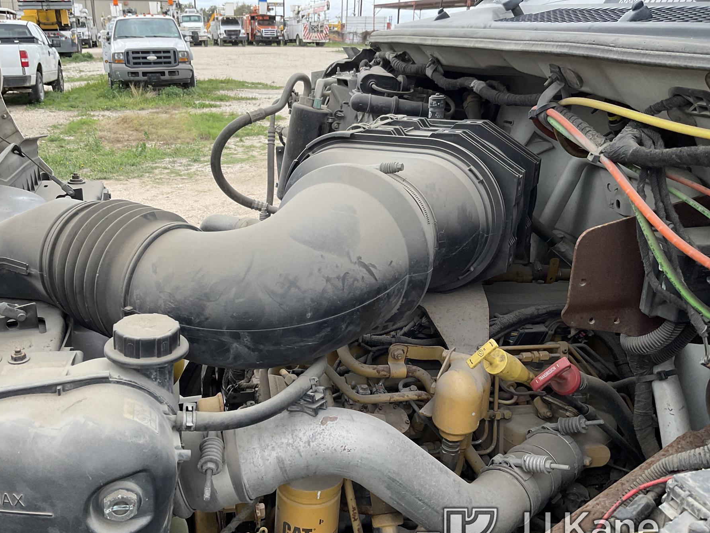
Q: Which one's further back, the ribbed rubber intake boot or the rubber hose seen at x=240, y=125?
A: the rubber hose
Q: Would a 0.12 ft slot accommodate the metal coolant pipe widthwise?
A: no
